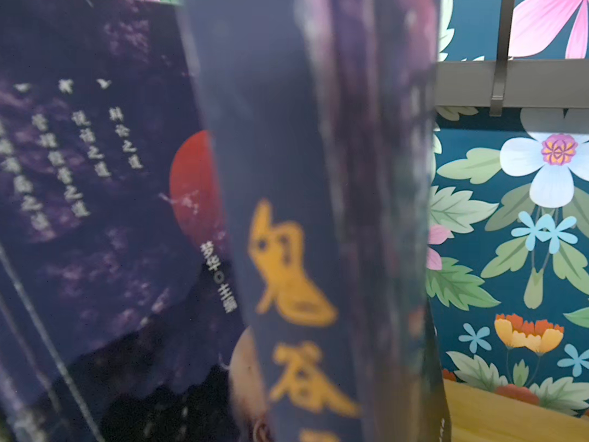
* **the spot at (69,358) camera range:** 3.4in
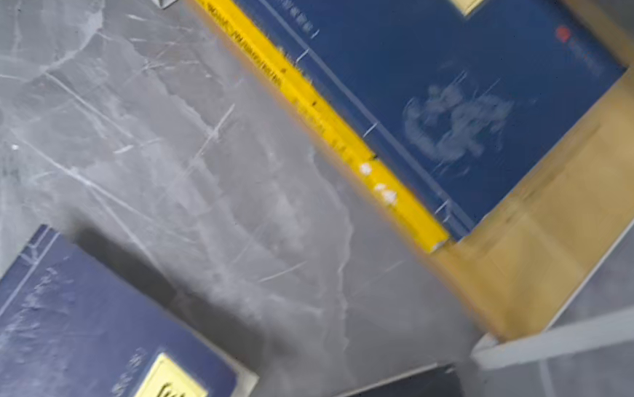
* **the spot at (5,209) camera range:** 9.8in
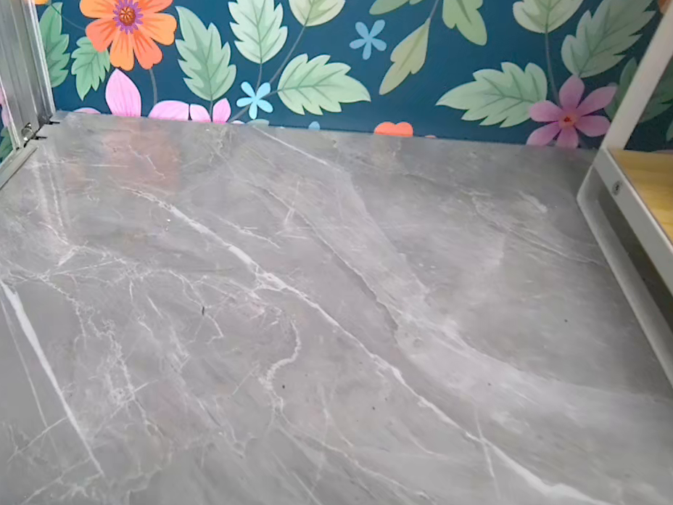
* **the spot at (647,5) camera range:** 16.6in
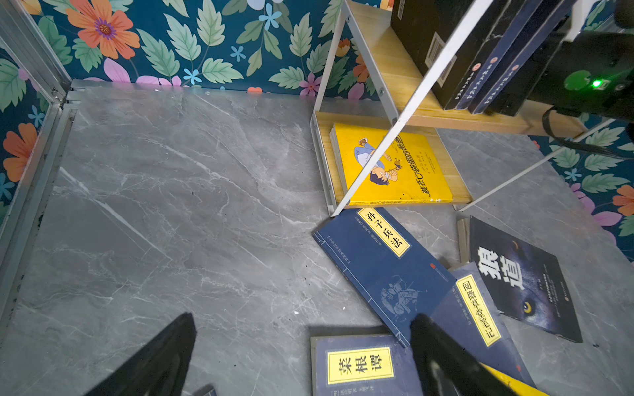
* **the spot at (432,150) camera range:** 18.3in
